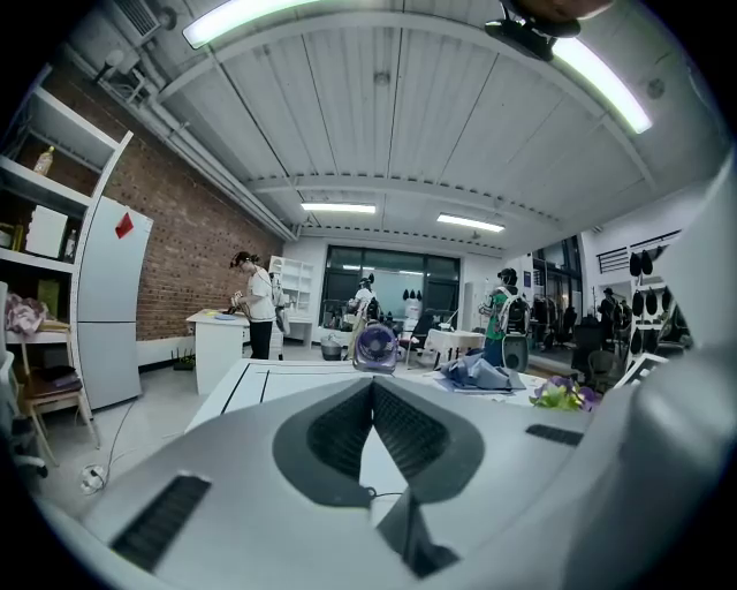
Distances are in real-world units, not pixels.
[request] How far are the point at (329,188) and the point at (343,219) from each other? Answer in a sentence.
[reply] Taking depth into account, the point at (329,188) and the point at (343,219) are 4.5 ft apart.
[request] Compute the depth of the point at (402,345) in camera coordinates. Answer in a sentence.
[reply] Measured from the camera, the point at (402,345) is 10.1 ft away.
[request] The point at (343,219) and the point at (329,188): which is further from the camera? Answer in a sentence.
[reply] In terms of distance to the camera, between the point at (343,219) and the point at (329,188) the larger belongs to the point at (343,219).
